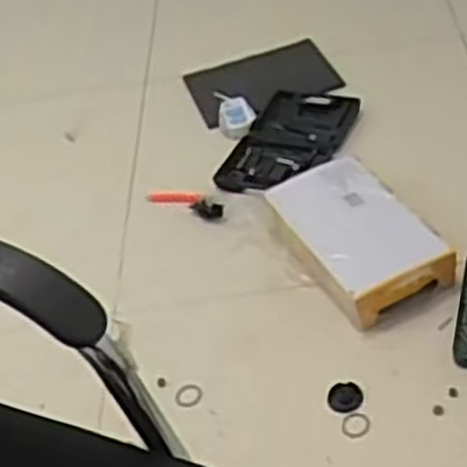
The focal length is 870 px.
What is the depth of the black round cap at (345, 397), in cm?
136.9
